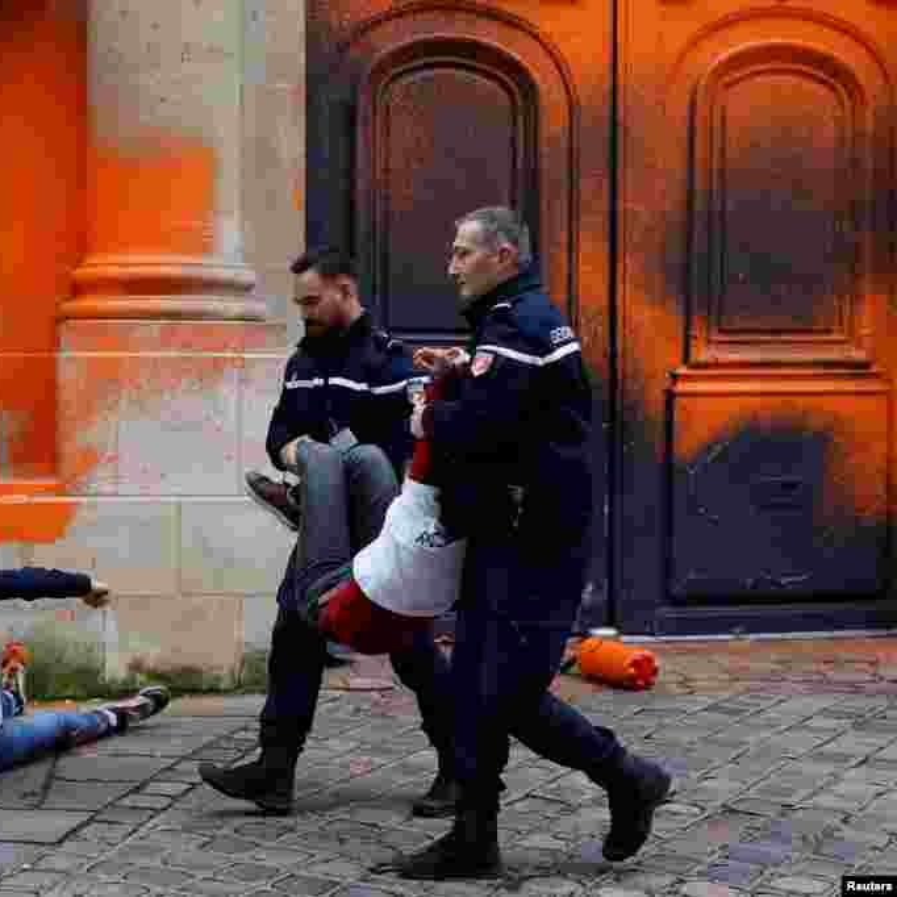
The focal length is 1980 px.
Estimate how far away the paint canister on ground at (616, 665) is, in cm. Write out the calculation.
Edges: (575, 655), (659, 670)
Physical size ≈ 35.6 cm
Size in pixels = √((659 − 575)² + (670 − 655)²) = 85 px
Distance from the camera = focal length × physical size / size in pixels = 1980 × 35.6 / 85 = 829.3 cm
